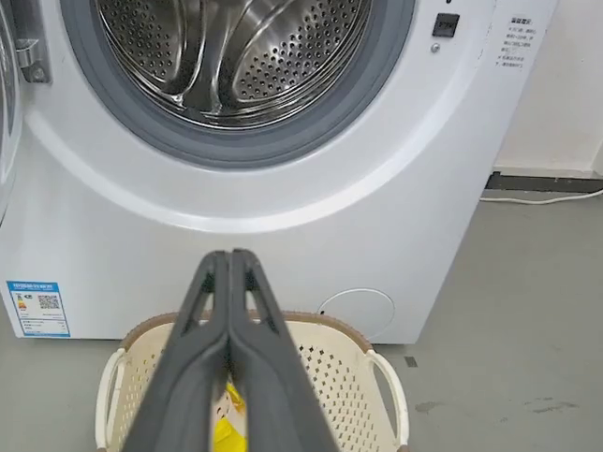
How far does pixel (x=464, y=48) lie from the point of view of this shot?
Pixel (x=464, y=48) sits about 49.0 centimetres away.
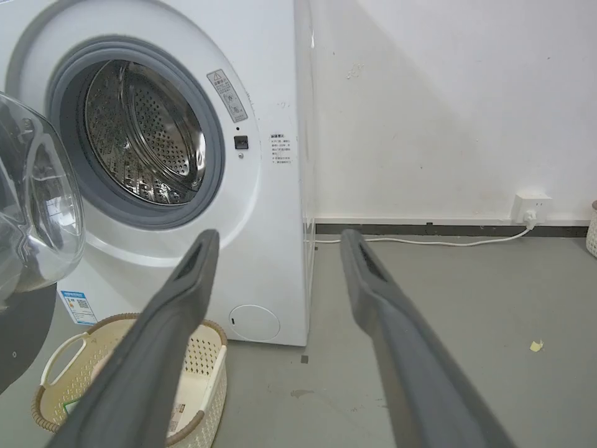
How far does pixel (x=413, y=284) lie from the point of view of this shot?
Pixel (x=413, y=284) sits about 89.8 centimetres away.
